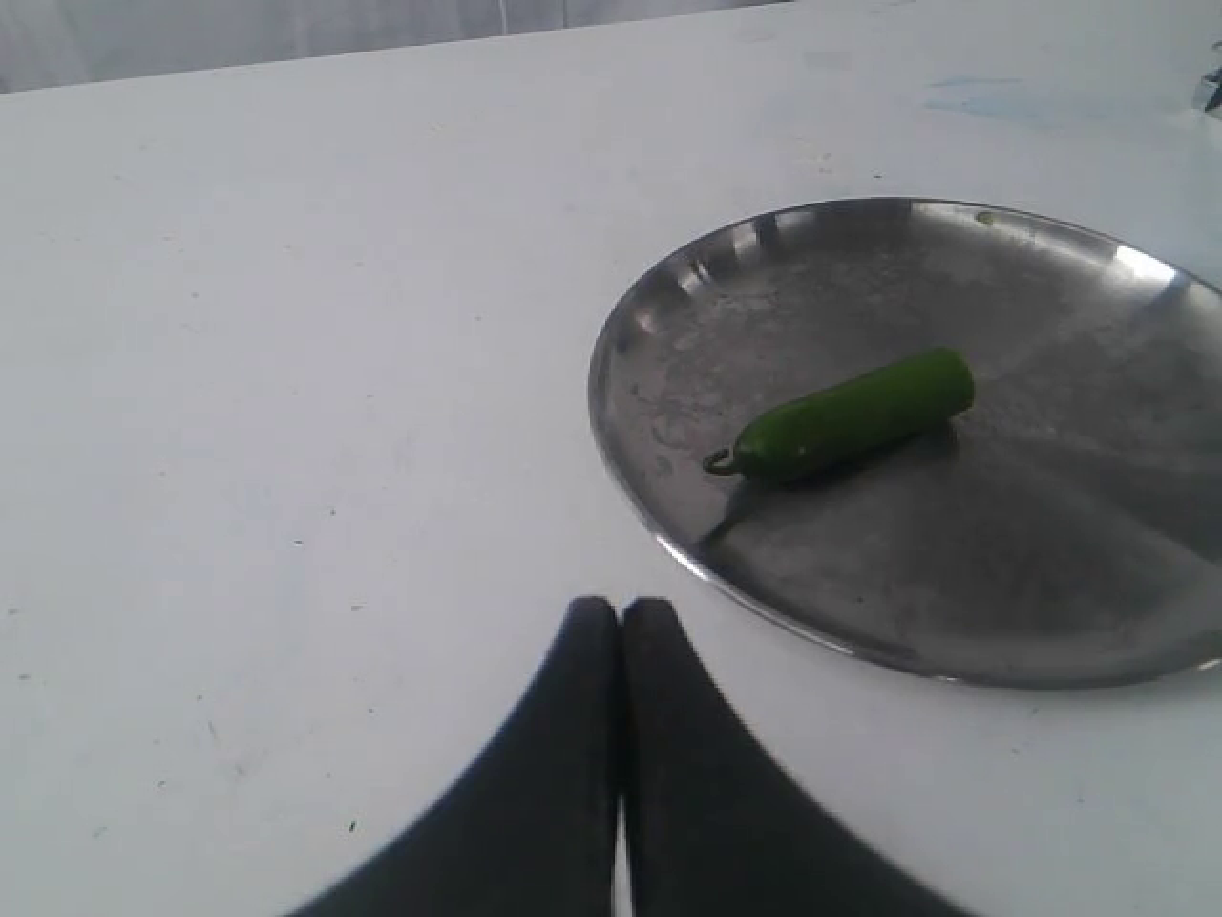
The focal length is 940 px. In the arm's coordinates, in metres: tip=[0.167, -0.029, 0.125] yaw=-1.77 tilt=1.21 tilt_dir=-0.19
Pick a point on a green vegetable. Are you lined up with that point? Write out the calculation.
Green vegetable: pixel (850, 413)
Going straight down, the gripper lands: below the picture
Error right in the picture ≈ 0.076 m
Error up in the picture ≈ 0.163 m
Picture right, in the arm's axes = (cos(yaw), sin(yaw)) = (cos(-1.77), sin(-1.77)) = (-0.198, -0.980)
Picture up, in the arm's axes = (-sin(yaw), cos(yaw)) = (0.980, -0.198)
Move = error right × picture right + error up × picture up = 0.076 × (-0.198, -0.980) + 0.163 × (0.980, -0.198) = (0.145, -0.107) m
Target = tip + move = (0.167, -0.029) + (0.145, -0.107) = (0.312, -0.136) m
Length of the move = √(0.145² + (-0.107)²) = 0.180 m
Lined up (within 0.02 m)? 0.180 ≥ 0.02, so no
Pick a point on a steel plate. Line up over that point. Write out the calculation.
Steel plate: pixel (993, 595)
Going straight down, the gripper lands: below the picture
Error right in the picture ≈ 0.108 m
Error up in the picture ≈ 0.105 m
Picture right, in the arm's axes = (cos(yaw), sin(yaw)) = (cos(-1.77), sin(-1.77)) = (-0.198, -0.980)
Picture up, in the arm's axes = (-sin(yaw), cos(yaw)) = (0.980, -0.198)
Move = error right × picture right + error up × picture up = 0.108 × (-0.198, -0.980) + 0.105 × (0.980, -0.198) = (0.082, -0.127) m
Target = tip + move = (0.167, -0.029) + (0.082, -0.127) = (0.249, -0.156) m
Length of the move = √(0.082² + (-0.127)²) = 0.151 m
Lined up before the move (within 0.02 m)? 0.151 ≥ 0.02, so no
